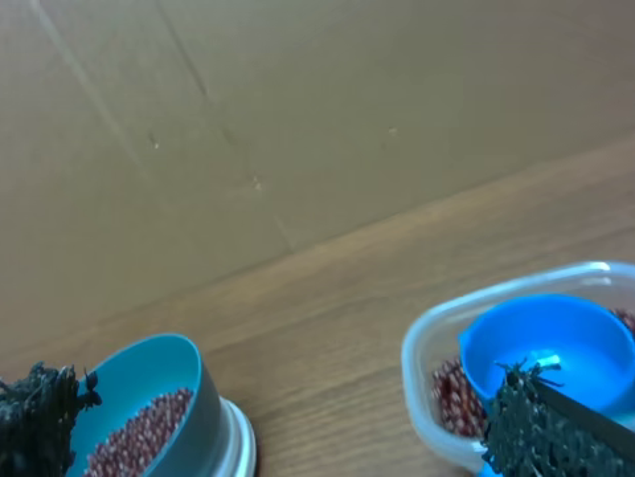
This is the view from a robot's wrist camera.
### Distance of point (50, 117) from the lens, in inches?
21.5 in

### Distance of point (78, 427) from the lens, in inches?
14.5 in

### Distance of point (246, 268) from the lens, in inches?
25.6 in

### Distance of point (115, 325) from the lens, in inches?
27.0 in

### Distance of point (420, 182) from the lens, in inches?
22.3 in

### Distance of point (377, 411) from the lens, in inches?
13.8 in

